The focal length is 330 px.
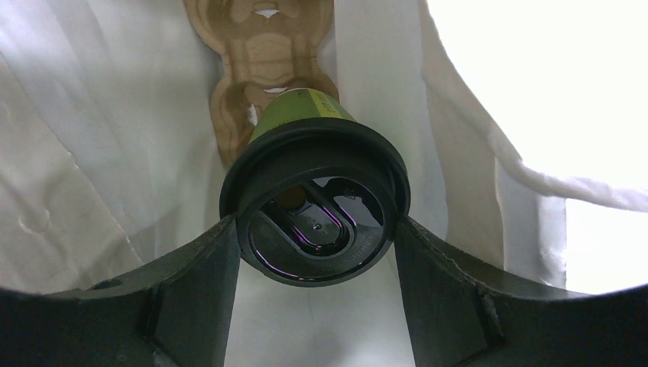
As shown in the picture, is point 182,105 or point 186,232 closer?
point 182,105

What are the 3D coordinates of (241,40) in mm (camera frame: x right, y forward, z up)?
(-68, 276, 120)

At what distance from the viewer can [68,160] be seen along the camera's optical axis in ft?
0.76

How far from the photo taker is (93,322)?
0.05 meters

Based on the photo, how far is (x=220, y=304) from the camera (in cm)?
10.9

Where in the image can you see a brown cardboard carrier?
[260, 46]

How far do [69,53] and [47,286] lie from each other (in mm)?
172

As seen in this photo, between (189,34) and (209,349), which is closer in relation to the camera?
(209,349)

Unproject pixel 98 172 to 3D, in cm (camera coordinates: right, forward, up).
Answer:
(-17.0, 25.0, 0.9)

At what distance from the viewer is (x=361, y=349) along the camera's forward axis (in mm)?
371

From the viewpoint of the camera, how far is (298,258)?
0.15 m

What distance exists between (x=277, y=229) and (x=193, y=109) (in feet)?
0.64

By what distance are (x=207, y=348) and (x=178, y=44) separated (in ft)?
0.80

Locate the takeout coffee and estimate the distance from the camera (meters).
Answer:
(315, 202), 0.139 meters

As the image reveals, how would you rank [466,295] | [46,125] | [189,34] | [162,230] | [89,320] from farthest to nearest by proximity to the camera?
[162,230] → [189,34] → [46,125] → [466,295] → [89,320]

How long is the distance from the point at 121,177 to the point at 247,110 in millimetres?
118

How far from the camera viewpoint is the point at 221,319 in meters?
0.11

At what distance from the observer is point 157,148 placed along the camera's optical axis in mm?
276

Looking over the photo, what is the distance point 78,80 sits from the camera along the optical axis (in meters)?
0.22
